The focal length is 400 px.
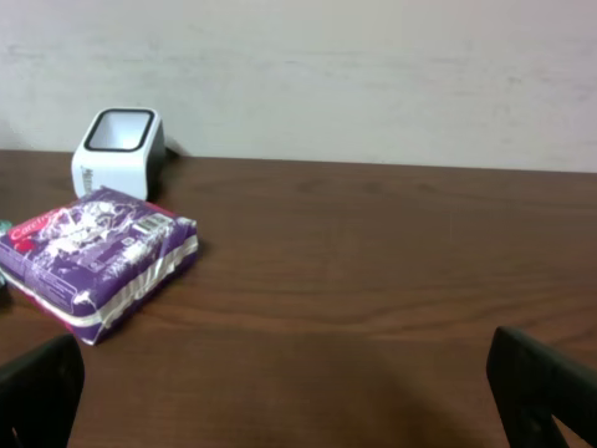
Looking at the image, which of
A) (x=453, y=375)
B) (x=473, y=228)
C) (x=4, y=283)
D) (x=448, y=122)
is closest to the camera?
(x=453, y=375)

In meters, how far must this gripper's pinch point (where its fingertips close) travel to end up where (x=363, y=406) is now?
0.198

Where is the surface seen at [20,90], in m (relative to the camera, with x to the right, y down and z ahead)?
(-0.401, -0.193, 0.557)

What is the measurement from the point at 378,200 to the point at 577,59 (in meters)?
0.322

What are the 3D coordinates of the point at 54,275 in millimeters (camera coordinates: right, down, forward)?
(-176, 37, 281)

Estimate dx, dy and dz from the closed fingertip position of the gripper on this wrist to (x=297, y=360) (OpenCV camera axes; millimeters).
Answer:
(4, 65, 201)

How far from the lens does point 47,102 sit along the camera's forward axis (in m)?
0.566

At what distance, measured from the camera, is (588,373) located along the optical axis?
7.2 cm

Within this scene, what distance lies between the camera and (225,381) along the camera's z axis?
0.277 metres

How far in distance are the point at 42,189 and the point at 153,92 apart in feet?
0.646

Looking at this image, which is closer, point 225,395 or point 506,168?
point 225,395

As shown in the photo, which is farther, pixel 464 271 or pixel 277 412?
pixel 464 271

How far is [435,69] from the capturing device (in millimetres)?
542

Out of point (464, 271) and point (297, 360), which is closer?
point (297, 360)

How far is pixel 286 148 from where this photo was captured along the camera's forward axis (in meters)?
0.602

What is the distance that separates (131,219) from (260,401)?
0.181m

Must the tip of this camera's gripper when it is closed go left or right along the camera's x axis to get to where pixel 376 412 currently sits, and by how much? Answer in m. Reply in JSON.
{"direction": "right", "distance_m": 0.055}

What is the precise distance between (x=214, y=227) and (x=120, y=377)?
0.201 metres

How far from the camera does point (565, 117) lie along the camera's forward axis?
1.890 feet

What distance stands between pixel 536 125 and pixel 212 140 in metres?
0.465

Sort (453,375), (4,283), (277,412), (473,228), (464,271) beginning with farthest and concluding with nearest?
(473,228) → (464,271) → (4,283) → (453,375) → (277,412)

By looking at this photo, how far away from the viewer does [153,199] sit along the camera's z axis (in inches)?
19.30

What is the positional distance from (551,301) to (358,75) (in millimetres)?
354

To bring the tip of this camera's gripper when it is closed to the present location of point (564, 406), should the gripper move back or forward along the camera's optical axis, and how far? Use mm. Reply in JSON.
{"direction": "back", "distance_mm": 21}

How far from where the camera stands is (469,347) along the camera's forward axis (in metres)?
0.314

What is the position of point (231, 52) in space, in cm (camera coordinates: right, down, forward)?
(-8.9, -22.8, 53.1)

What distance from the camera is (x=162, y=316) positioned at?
0.325 metres
